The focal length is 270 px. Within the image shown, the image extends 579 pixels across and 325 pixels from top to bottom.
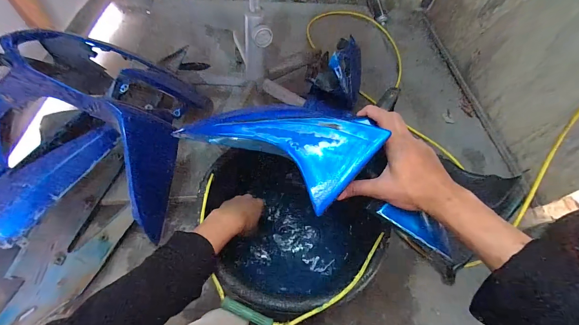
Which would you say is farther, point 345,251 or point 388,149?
point 345,251

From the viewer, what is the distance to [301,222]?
572 mm

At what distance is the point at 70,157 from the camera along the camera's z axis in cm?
57.0

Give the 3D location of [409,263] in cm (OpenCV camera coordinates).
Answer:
(29.6, 25.1, 66.8)

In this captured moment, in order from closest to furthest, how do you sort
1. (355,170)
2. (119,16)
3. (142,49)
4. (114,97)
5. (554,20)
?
(355,170), (114,97), (554,20), (142,49), (119,16)

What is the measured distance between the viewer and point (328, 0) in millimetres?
1329

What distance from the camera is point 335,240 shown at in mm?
557

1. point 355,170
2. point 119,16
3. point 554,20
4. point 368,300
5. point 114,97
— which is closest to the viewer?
point 355,170

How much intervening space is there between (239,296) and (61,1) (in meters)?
1.239

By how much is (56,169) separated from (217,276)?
1.442 ft

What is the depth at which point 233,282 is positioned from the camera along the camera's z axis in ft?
1.302

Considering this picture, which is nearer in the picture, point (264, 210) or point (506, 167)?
point (264, 210)

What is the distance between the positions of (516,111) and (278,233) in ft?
2.793

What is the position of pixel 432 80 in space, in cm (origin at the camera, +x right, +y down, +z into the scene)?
(56.1, -32.2, 105.7)

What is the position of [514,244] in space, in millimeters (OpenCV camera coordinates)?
(212, 78, 254)

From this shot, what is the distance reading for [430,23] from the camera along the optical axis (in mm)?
1297

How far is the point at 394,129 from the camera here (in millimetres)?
352

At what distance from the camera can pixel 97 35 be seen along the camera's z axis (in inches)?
40.90

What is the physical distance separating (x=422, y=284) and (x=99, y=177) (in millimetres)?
840

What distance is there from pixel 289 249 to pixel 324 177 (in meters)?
0.270

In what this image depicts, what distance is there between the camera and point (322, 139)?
0.356 meters

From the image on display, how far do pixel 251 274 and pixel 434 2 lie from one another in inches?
57.24

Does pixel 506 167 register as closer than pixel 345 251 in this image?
No
